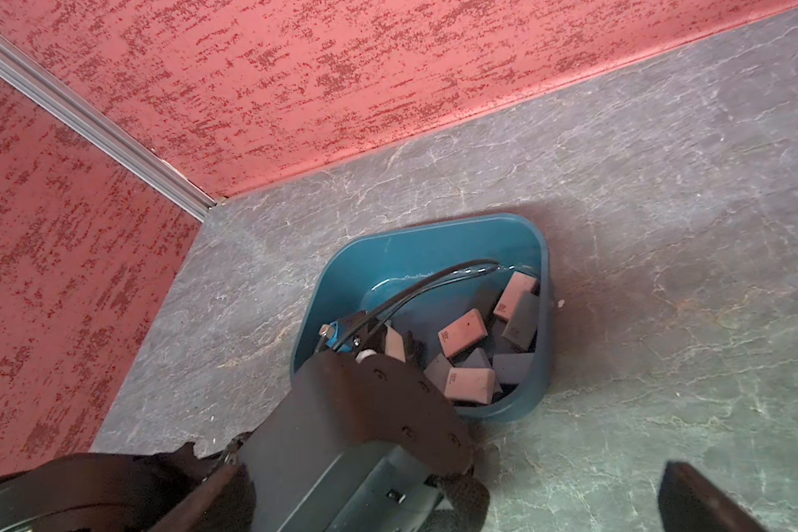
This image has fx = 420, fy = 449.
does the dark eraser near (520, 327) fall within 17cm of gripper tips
No.

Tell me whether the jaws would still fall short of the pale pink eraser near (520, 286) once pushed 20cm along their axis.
Yes.

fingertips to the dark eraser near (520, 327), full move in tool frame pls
The fingertips will meet the dark eraser near (520, 327) after a gripper-frame move of 0.056m right, 0.126m down and 0.235m forward.

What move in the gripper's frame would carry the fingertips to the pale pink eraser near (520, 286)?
The hand-frame displacement from the fingertips to the pale pink eraser near (520, 286) is 0.060m right, 0.110m down and 0.273m forward.

